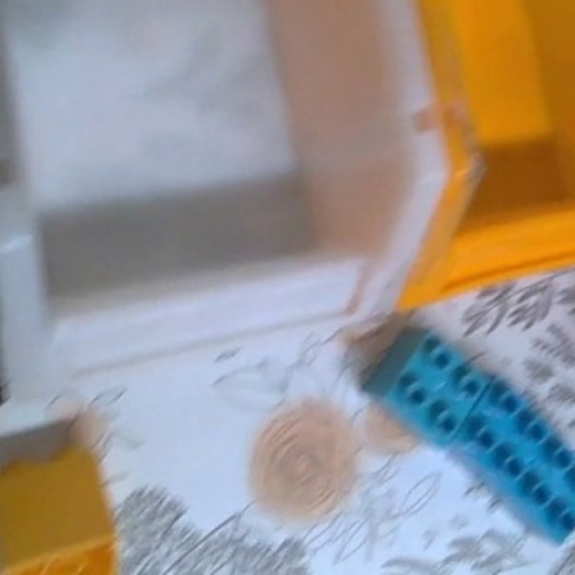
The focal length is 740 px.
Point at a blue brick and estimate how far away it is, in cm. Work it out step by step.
Position in the image: (422, 380)
Edge pixels: (385, 353), (467, 415)
Apparent size = sqrt((467 - 385)^2 + (415 - 353)^2) = 103 px
Physical size: about 3.6 cm
Distance from the camera = focal length * physical size / apparent size = 740 * 3.6 / 103 = 25.9 cm
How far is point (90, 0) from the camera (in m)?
0.252
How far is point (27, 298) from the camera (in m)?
0.175
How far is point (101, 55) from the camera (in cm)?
25.1
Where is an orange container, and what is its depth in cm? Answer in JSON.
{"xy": [574, 50], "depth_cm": 30.2}
